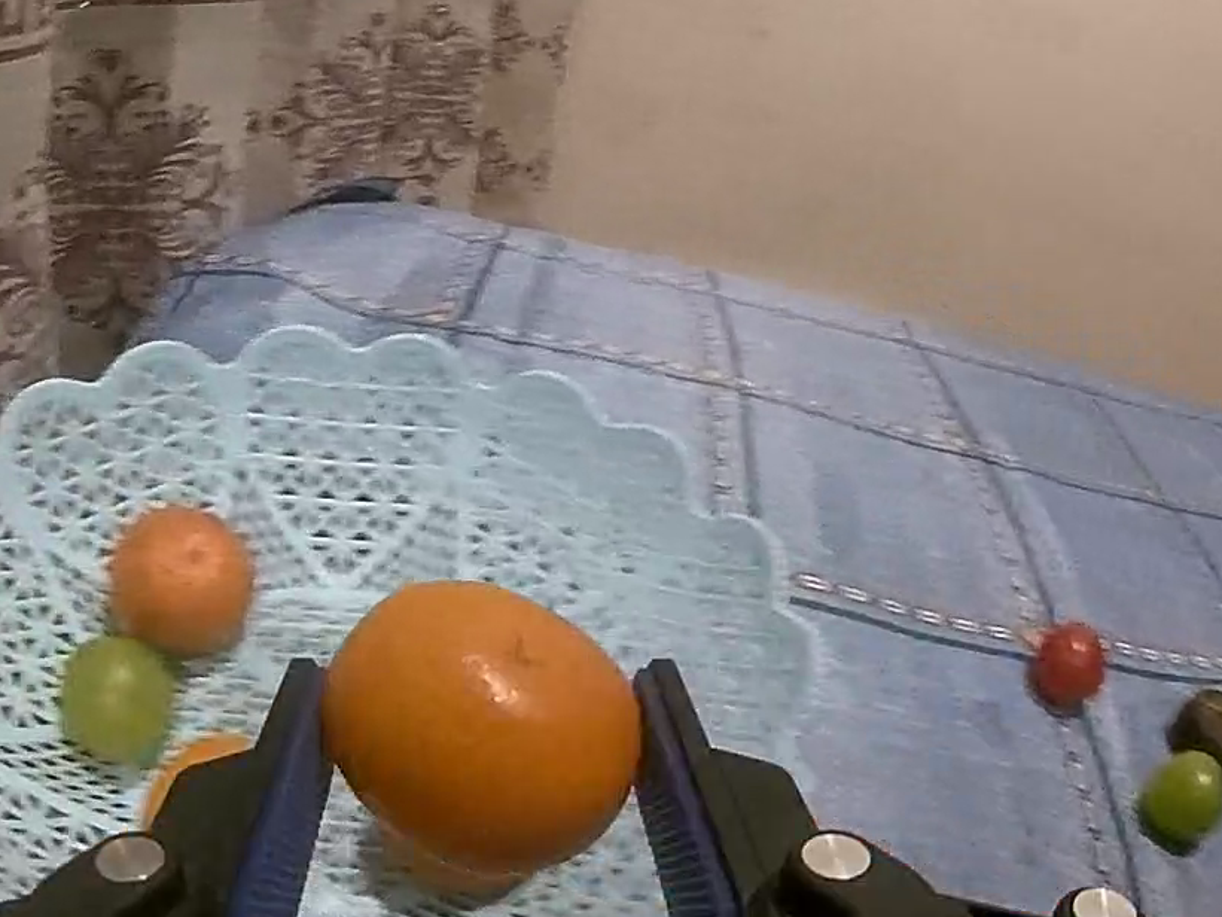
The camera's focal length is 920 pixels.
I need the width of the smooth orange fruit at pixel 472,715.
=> 3.9 centimeters
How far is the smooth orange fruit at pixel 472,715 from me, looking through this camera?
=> 10.0 centimeters
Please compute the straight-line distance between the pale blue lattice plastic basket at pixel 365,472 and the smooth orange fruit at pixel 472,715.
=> 18.0 centimeters
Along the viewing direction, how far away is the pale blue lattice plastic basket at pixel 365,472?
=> 27.5 centimeters
